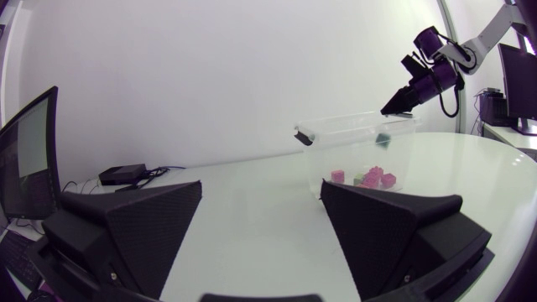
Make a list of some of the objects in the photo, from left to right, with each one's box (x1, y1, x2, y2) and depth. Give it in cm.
- black power adapter box: [99, 164, 146, 185]; 65.4 cm
- clear plastic bin: [295, 112, 420, 198]; 33.6 cm
- pink block: [331, 169, 345, 184]; 35.1 cm
- pink block: [362, 177, 380, 189]; 35.9 cm
- green block: [376, 133, 391, 148]; 33.2 cm
- pink block: [381, 174, 396, 189]; 36.4 cm

